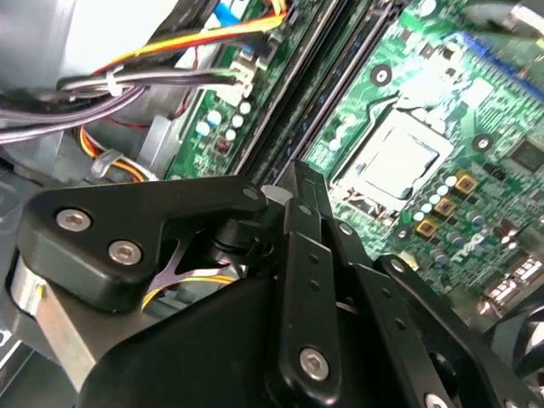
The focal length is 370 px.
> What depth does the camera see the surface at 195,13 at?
14.8 cm
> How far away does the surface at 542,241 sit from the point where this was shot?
23.7 cm
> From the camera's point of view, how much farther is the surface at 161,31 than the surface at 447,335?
5.0 cm
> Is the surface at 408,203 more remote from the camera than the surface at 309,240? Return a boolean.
true
